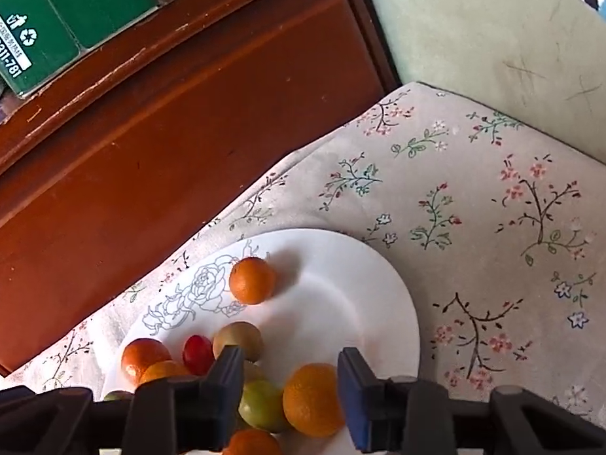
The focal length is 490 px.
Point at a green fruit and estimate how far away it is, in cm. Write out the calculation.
Location: (261, 401)
Opposite edges: (255, 380), (266, 431)
Size in pixels = sqrt((266 - 255)**2 + (431 - 380)**2) = 52 px
Physical size ~ 2.5 cm
Depth = focal length * physical size / size in pixels = 490 * 2.5 / 52 = 23.6 cm
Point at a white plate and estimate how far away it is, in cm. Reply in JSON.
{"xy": [338, 294], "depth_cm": 27.6}
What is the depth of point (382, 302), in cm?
25.3
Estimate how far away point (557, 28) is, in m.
0.212
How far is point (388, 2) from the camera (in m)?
0.351
